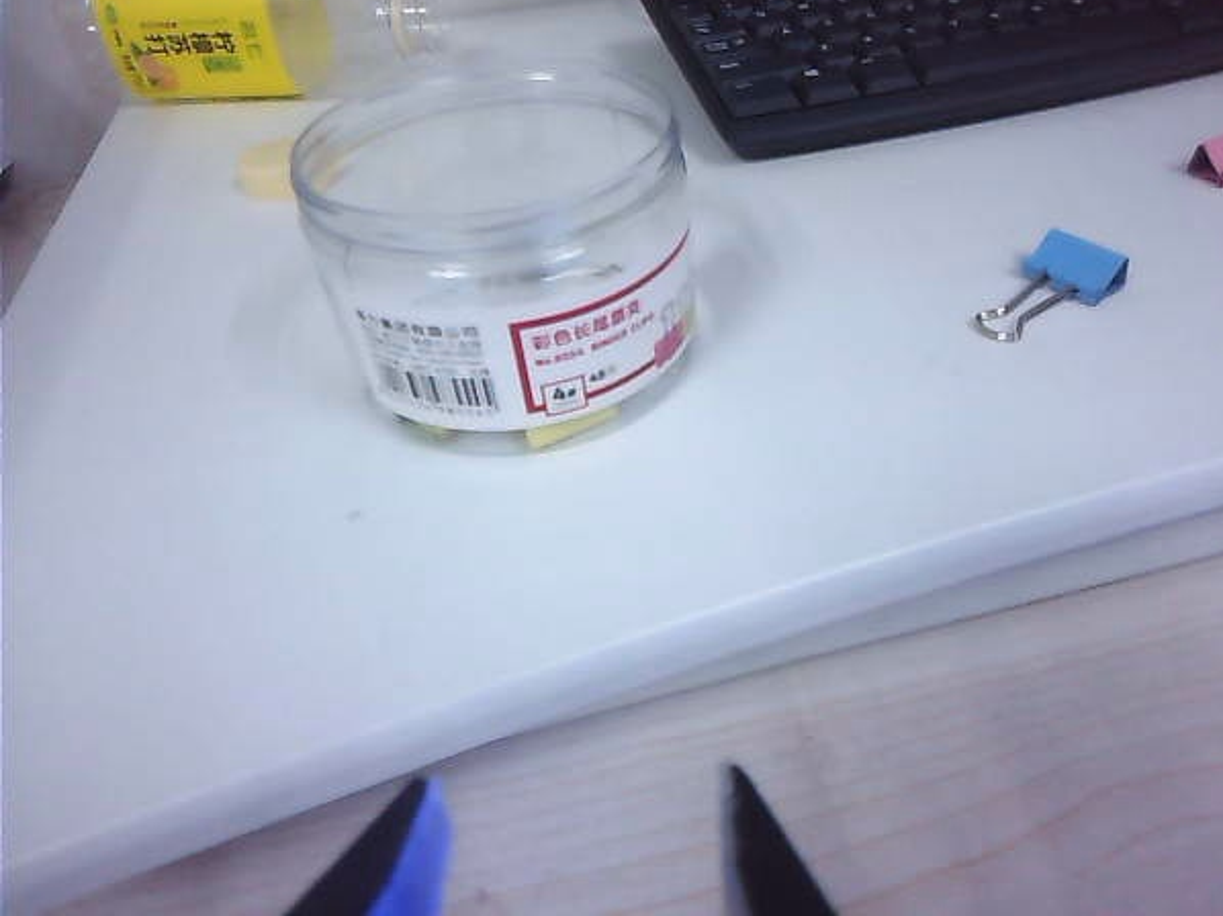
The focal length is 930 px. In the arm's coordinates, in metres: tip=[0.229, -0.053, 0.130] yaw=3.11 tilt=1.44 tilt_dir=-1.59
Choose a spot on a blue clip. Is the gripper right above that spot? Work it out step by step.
Blue clip: pixel (1078, 268)
Where the gripper would land: below the picture
Gap right in the picture ~ 0.124 m
Gap up in the picture ~ 0.196 m
Picture right, in the arm's axes = (cos(yaw), sin(yaw)) = (cos(3.11), sin(3.11)) = (-1.000, 0.032)
Picture up, in the arm's axes = (-sin(yaw), cos(yaw)) = (-0.032, -1.000)
Move = gap right * picture right + gap up * picture up = 0.124 * (-1.000, 0.032) + 0.196 * (-0.032, -1.000) = (-0.130, -0.192) m
New position = tip + move = (0.229, -0.053) + (-0.130, -0.192) = (0.099, -0.245) m
Length of the move = sqrt((-0.130)**2 + (-0.192)**2) = 0.232 m
Lined up (within 0.02 m)? 0.232 >= 0.02, so no
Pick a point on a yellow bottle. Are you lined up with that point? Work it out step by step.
Yellow bottle: pixel (228, 27)
Where the gripper would land: below the picture
Gap right in the picture ~ -0.193 m
Gap up in the picture ~ 0.382 m
Picture right, in the arm's axes = (cos(yaw), sin(yaw)) = (cos(3.11), sin(3.11)) = (-1.000, 0.032)
Picture up, in the arm's axes = (-sin(yaw), cos(yaw)) = (-0.032, -1.000)
Move = gap right * picture right + gap up * picture up = -0.193 * (-1.000, 0.032) + 0.382 * (-0.032, -1.000) = (0.181, -0.388) m
New position = tip + move = (0.229, -0.053) + (0.181, -0.388) = (0.410, -0.441) m
Length of the move = sqrt(0.181**2 + (-0.388)**2) = 0.428 m
Lined up (within 0.02 m)? 0.428 >= 0.02, so no
